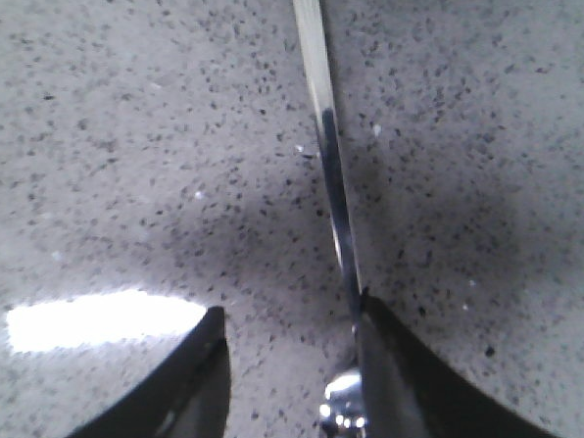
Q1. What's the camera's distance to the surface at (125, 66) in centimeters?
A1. ~15.6 cm.

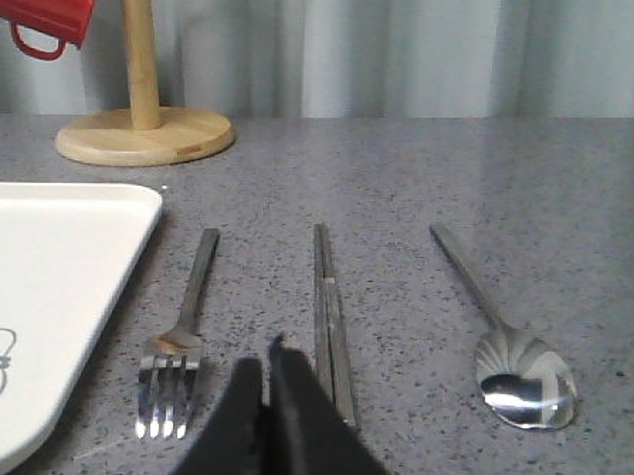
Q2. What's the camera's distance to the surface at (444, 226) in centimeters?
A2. ~43.3 cm.

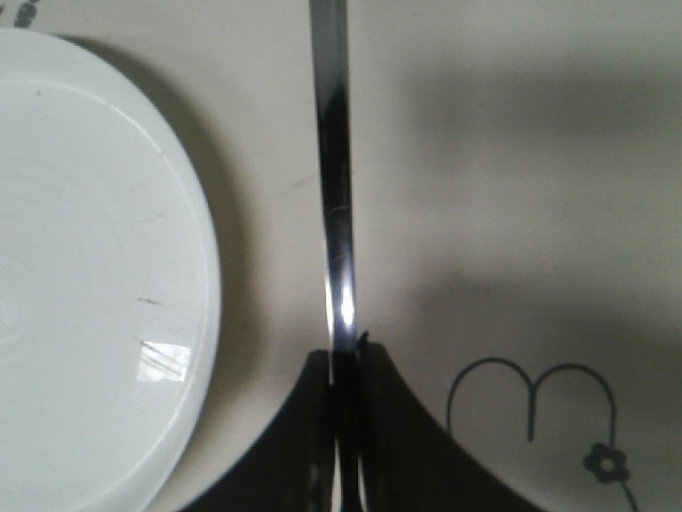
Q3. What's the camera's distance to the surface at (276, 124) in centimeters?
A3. ~17.8 cm.

